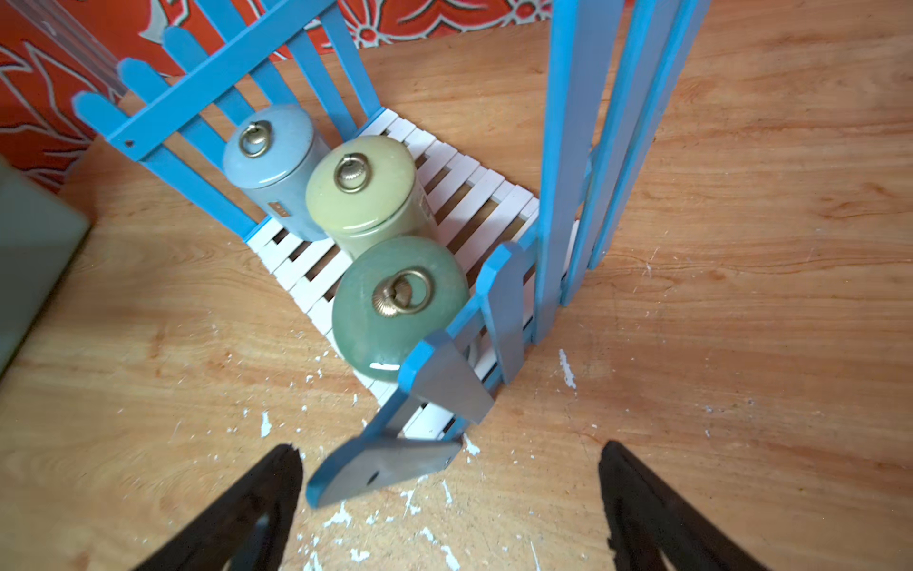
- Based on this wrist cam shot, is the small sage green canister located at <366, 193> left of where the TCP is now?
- yes
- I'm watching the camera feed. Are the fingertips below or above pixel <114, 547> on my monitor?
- above
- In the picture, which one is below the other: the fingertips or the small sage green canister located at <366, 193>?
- the fingertips
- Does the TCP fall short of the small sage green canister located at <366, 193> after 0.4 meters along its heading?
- no
